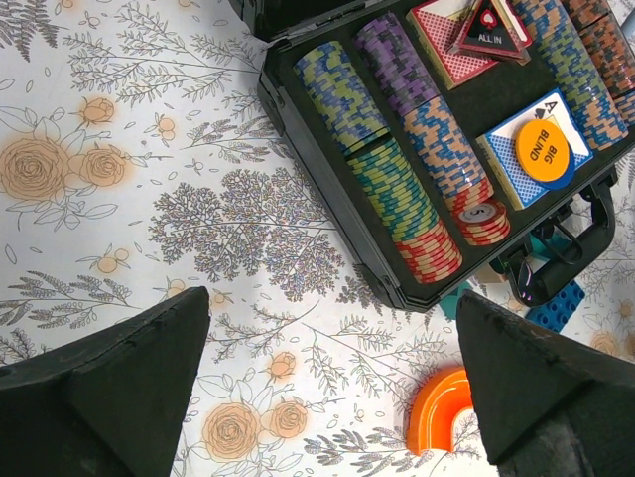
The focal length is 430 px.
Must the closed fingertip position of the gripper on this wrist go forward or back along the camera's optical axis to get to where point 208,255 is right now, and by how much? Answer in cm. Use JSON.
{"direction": "forward", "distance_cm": 16.0}

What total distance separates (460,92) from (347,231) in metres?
0.139

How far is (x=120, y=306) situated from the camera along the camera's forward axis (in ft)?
0.950

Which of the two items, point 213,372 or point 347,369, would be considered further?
point 347,369

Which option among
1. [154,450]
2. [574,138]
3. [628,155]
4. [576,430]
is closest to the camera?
[576,430]

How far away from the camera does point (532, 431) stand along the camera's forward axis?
0.285 feet

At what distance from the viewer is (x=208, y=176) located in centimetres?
31.6

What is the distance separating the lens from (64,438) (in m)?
0.072

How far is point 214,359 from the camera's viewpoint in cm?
30.2

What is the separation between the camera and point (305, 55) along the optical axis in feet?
0.916

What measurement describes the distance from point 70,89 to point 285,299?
0.207m

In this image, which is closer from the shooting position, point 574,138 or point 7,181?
point 7,181

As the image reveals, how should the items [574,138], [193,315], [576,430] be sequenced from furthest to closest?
[574,138] > [193,315] > [576,430]

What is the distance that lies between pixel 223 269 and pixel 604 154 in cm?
33.8

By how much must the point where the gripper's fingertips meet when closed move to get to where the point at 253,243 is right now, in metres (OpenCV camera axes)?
(-0.051, -0.016, 0.170)

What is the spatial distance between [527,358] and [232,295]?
246 millimetres

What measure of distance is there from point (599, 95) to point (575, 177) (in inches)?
2.77

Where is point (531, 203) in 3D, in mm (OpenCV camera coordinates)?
(165, -27, 322)

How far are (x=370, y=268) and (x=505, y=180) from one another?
0.124 meters

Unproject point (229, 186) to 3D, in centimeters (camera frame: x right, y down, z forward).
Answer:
(-6.5, -3.8, 31.9)

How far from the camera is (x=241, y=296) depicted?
31.2 cm

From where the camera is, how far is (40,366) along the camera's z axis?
8.1 centimetres

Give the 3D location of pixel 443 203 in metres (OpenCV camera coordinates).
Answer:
(0.092, -0.026, 0.309)

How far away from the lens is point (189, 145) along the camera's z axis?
1.031 ft

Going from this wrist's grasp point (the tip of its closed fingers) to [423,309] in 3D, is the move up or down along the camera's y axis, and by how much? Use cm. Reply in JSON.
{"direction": "down", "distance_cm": 3.0}

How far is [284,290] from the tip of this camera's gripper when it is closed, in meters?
0.176
